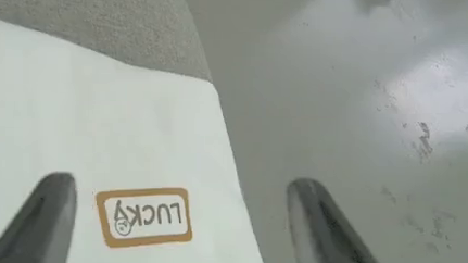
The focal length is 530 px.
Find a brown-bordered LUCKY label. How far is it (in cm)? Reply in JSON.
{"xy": [144, 213], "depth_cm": 19.6}
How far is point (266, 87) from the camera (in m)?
0.890
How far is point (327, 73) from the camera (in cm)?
98.9
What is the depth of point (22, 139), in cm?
17.6
